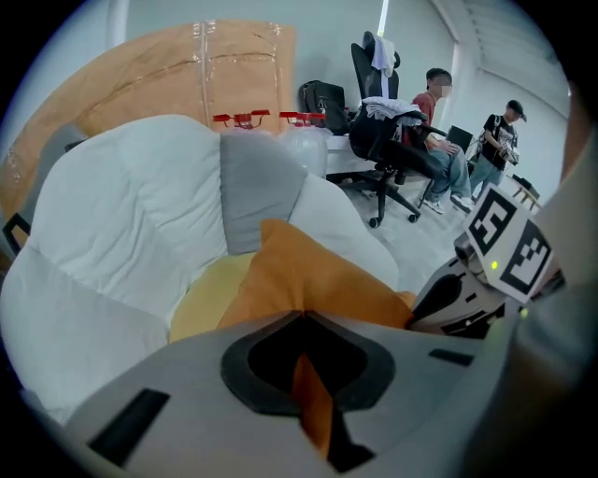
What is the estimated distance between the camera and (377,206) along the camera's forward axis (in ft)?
3.184

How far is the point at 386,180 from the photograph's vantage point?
2.826ft

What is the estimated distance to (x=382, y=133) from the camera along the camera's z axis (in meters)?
0.545

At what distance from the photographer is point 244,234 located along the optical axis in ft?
1.144

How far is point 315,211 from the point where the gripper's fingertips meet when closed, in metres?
0.298

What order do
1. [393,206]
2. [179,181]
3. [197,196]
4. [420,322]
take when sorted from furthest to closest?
1. [393,206]
2. [197,196]
3. [179,181]
4. [420,322]

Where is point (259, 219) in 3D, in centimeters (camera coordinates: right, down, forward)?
(-10.5, -4.9, 35.1)

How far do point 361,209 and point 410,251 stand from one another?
0.430 metres

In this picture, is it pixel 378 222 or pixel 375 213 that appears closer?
pixel 378 222

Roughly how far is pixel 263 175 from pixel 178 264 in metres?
0.299

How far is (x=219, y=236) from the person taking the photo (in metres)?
0.328

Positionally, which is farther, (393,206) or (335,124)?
(393,206)

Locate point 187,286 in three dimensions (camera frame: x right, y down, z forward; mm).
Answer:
(-271, 114, 275)

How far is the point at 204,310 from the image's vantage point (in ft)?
0.824

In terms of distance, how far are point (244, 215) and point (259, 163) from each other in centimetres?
13.7

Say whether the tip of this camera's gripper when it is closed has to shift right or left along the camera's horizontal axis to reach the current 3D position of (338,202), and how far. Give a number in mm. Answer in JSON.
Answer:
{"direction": "right", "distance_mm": 103}

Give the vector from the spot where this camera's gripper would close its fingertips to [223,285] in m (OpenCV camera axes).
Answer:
(-0.187, 0.055, 0.186)

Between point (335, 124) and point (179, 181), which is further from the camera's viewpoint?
point (335, 124)

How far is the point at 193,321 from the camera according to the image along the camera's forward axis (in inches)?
9.11

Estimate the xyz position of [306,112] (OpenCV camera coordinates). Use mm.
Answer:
(44, -842, 746)

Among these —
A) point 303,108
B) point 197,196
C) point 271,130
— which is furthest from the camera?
point 303,108

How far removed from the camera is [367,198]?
1.031 meters

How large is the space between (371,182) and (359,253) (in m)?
0.802

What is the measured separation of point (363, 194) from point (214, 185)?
1086 mm

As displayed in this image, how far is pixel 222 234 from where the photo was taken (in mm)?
335

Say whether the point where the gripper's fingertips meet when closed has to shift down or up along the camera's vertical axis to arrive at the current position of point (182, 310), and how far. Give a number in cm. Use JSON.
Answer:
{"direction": "down", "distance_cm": 10.8}

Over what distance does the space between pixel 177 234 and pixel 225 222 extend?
0.118 m
